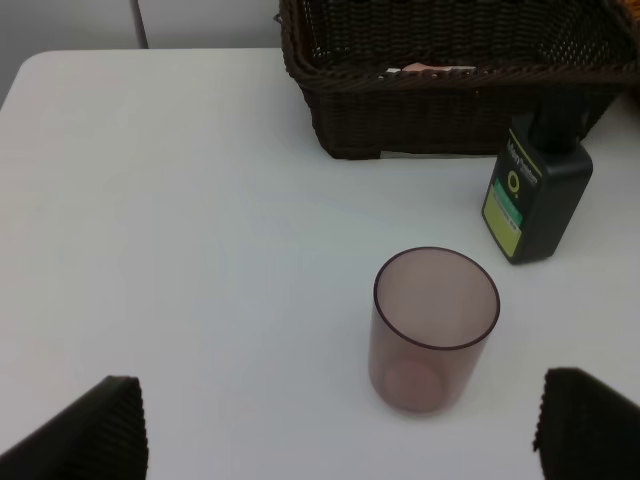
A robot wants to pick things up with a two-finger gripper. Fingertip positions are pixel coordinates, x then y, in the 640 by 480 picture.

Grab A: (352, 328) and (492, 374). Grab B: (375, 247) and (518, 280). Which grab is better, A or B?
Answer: A

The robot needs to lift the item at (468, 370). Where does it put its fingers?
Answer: [[354, 298], [508, 345]]

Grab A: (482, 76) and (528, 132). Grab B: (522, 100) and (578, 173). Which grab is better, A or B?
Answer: B

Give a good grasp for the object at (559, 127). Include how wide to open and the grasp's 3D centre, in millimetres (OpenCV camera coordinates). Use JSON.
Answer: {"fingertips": [[510, 102], [606, 164]], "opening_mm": 79, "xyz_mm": [151, -74, 401]}

